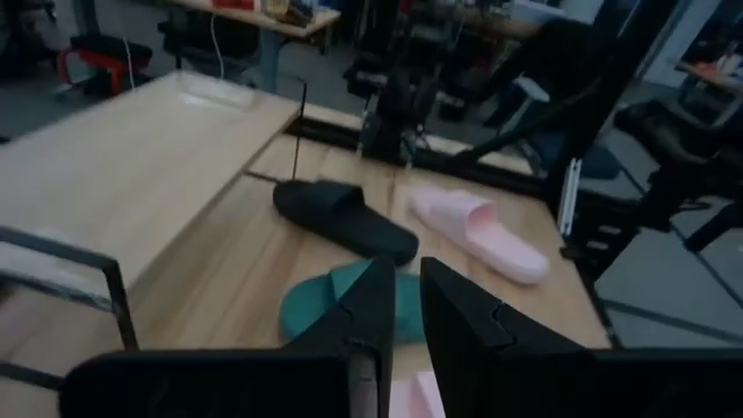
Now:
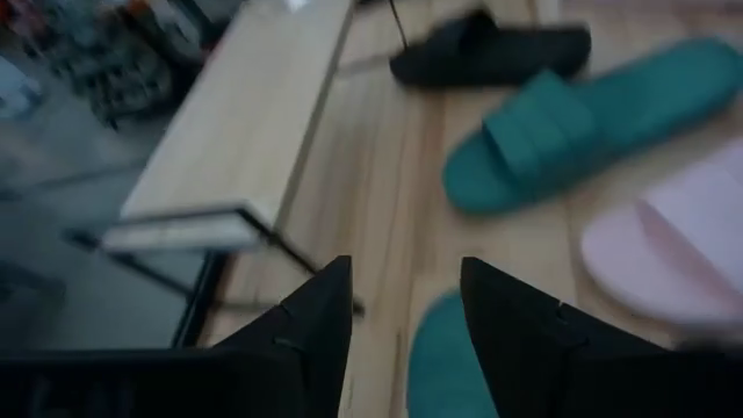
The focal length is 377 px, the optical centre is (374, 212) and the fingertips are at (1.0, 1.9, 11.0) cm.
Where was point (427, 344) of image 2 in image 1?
out of view
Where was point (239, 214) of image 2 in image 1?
[103, 272]
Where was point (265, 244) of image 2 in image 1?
[110, 310]
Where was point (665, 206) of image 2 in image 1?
[426, 385]
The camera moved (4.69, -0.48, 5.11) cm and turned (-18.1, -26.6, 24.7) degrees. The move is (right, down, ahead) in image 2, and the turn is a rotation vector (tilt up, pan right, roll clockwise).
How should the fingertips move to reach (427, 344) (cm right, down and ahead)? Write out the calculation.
Match in image 1: out of view, so can't triangulate
Estimated depth: about 29.7 cm
Right of the camera = (x - centre x) * depth / focal length = (427 - 374) * 29.7 / 377 = 4.2 cm
Down from the camera = (y - centre y) * depth / focal length = (344 - 212) * 29.7 / 377 = 10.4 cm
Offset = (right, down, depth) - fingertips = (4.2, 10.4, 29.7) - (1.0, 1.9, 11.0) = (3.2, 8.5, 18.7) cm
If I closed now, would that point be between the fingertips? no
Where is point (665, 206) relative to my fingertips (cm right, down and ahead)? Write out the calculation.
Match in image 1: (426, 385)
Lens distortion: small, but the point shifts too little to triangulate reliably
Estimated depth: about 25.3 cm
Right of the camera: about 19.9 cm
Down from the camera: about -0.4 cm
Offset = (right, down, depth) - fingertips = (19.9, -0.4, 25.3) - (1.0, 1.9, 11.0) = (18.9, -2.3, 14.3) cm
If I closed now, would that point be between the fingertips? no
